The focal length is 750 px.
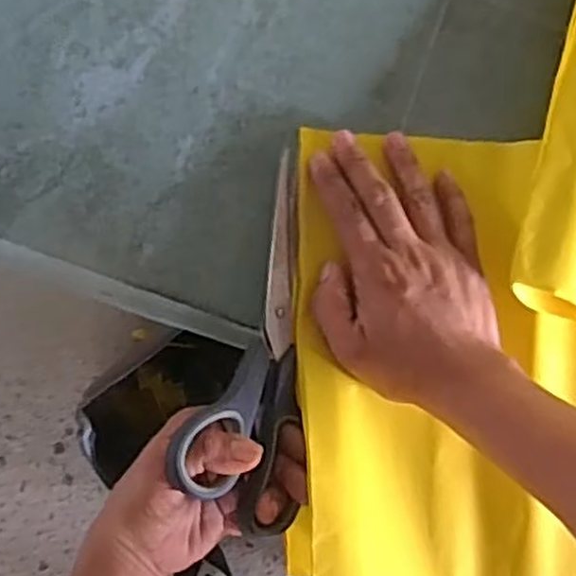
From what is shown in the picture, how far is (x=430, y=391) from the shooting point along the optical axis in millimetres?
380

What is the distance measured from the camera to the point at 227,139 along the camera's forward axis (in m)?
0.428

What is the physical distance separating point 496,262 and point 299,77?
15.2 centimetres

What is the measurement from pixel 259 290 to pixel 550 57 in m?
0.213

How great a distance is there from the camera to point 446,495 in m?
0.403

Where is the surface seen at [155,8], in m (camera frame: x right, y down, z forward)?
(-0.074, -0.152, 0.435)

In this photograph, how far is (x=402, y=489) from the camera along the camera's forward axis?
15.72 inches

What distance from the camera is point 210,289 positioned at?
1.334ft

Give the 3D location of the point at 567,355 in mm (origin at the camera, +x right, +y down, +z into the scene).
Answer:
(157, 40, 428)

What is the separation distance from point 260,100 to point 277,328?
0.429 ft

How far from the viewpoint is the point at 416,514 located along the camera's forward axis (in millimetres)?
398

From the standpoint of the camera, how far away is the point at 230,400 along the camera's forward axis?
15.02 inches

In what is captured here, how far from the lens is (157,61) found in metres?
0.430

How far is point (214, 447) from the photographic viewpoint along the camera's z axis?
1.176ft

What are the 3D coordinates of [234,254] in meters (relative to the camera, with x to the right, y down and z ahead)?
(-0.030, -0.016, 0.412)

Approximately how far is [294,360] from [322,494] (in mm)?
72

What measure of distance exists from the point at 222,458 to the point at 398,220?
0.156 meters
